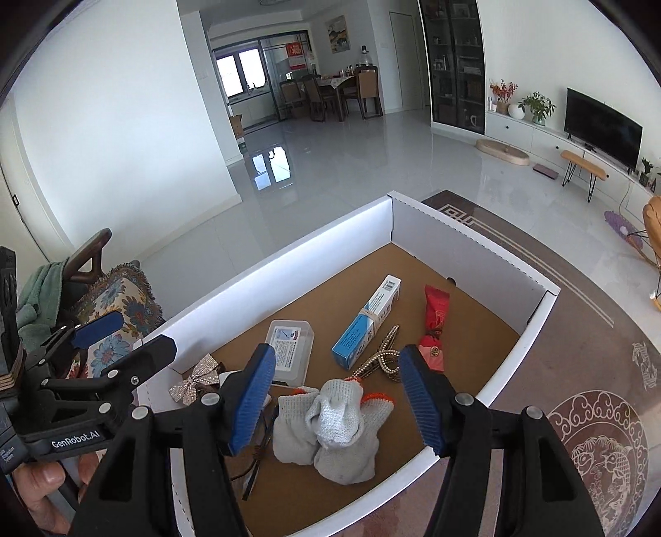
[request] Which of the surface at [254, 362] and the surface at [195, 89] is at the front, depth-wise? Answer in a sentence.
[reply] Of the surface at [254, 362] and the surface at [195, 89], the lower depth value goes to the surface at [254, 362].
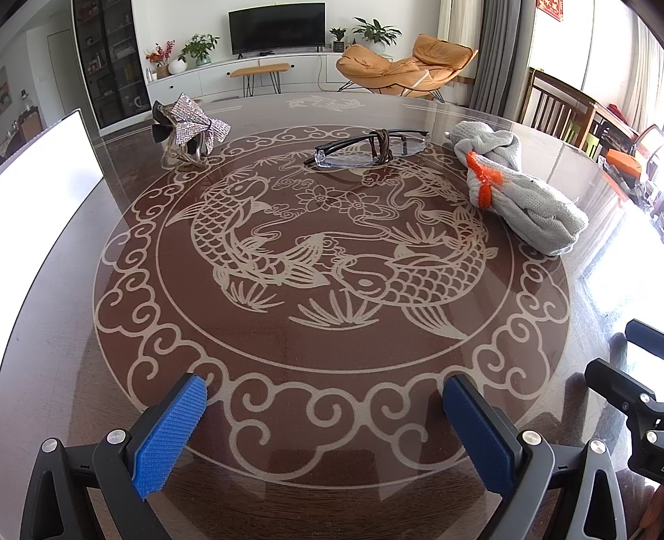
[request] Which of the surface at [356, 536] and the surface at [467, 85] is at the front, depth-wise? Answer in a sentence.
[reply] Of the surface at [356, 536] and the surface at [467, 85], the lower depth value goes to the surface at [356, 536].
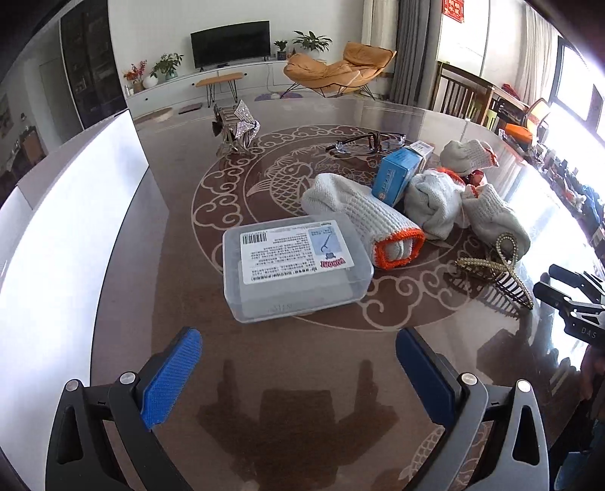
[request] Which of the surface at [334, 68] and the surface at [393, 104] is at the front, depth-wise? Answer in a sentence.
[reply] Of the surface at [334, 68] and the surface at [393, 104], the lower depth value goes to the surface at [393, 104].
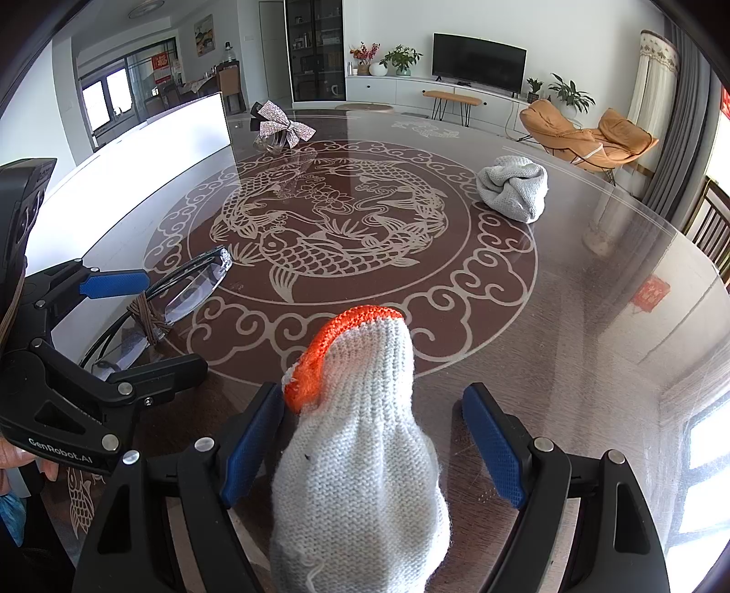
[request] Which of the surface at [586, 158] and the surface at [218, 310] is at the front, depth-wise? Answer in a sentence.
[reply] Of the surface at [586, 158] and the surface at [218, 310], the lower depth value goes to the surface at [218, 310].
